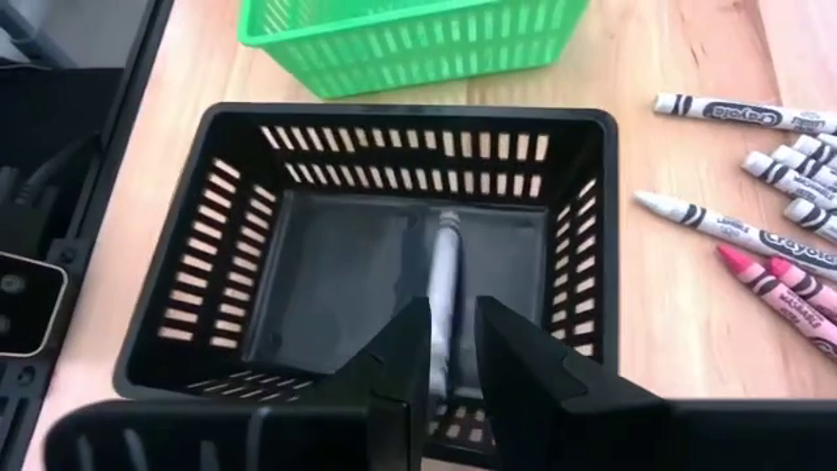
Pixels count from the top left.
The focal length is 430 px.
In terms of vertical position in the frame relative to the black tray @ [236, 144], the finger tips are further down.
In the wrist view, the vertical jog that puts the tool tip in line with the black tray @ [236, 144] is 3 cm up.
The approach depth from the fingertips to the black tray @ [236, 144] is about 8 cm.
